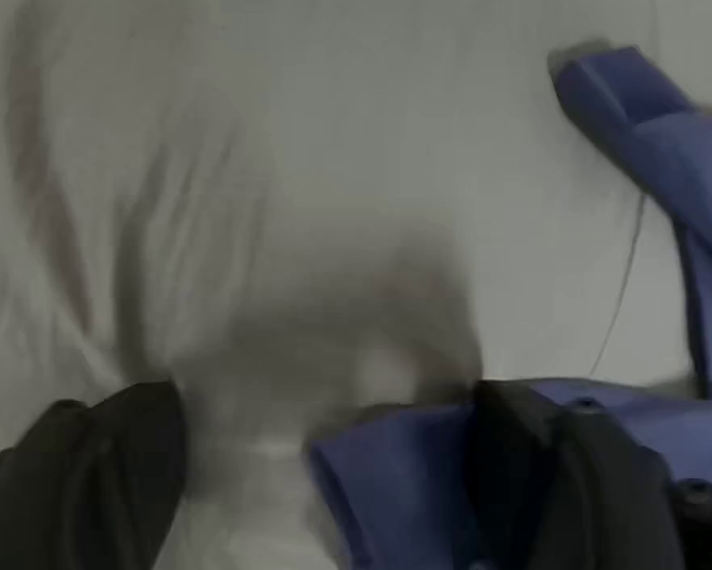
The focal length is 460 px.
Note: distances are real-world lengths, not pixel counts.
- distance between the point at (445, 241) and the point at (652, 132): 63 mm
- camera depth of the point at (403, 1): 101 mm
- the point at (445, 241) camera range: 101 mm
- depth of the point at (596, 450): 75 mm
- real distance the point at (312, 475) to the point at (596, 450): 56 mm
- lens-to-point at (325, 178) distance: 96 mm
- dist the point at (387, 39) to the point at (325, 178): 39 mm
